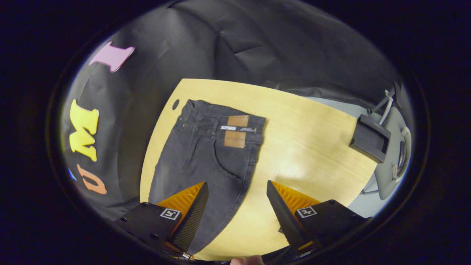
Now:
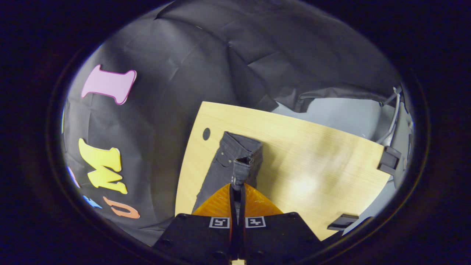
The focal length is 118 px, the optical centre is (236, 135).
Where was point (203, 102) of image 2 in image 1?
[182, 79]
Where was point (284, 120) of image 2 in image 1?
[237, 86]
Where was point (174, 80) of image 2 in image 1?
[162, 57]
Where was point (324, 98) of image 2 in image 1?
[308, 96]
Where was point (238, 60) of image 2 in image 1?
[226, 48]
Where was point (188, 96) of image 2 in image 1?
[171, 72]
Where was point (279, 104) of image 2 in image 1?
hidden
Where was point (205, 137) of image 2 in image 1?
[173, 108]
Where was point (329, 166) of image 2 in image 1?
[276, 128]
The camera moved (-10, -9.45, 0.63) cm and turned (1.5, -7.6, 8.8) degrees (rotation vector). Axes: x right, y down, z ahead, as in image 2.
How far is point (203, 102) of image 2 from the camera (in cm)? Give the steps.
Same point in image 1: (182, 79)
Lens distortion: too large to triangulate
Estimated depth: about 56.4 cm
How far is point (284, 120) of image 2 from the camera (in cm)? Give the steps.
Same point in image 1: (237, 86)
Lens distortion: too large to triangulate
Estimated depth: about 27.1 cm
